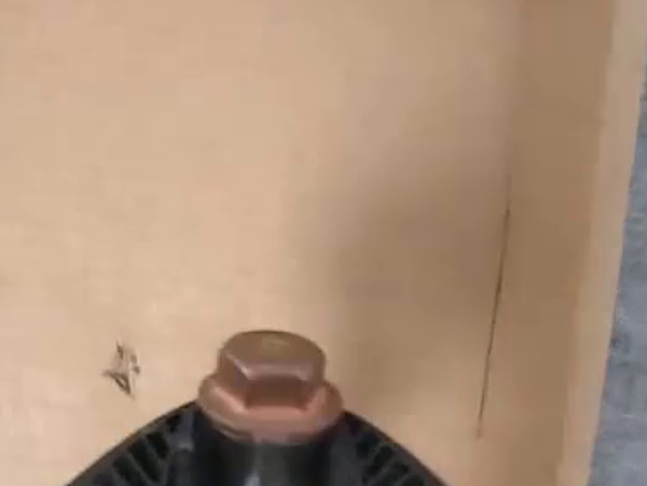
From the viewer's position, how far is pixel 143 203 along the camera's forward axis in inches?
7.27

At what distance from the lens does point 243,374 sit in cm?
11.3

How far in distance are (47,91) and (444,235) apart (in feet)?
0.325

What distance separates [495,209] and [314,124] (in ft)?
0.156

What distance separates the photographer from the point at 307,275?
7.39 inches

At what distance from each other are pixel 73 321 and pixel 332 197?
68 mm

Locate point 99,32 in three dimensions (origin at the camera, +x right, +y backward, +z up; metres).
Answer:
(-0.052, -0.183, 0.049)

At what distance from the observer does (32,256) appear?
18.3cm

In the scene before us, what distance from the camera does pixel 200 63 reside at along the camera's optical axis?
18.5cm

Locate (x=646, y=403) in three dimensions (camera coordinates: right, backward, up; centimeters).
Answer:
(7.3, -18.0, -3.6)

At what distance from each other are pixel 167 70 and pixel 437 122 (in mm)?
65

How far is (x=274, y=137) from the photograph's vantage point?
18.7cm

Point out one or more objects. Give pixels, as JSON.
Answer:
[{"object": "cardboard box", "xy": [585, 148]}]

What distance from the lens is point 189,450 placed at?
0.362 ft

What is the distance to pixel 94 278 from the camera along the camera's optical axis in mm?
184
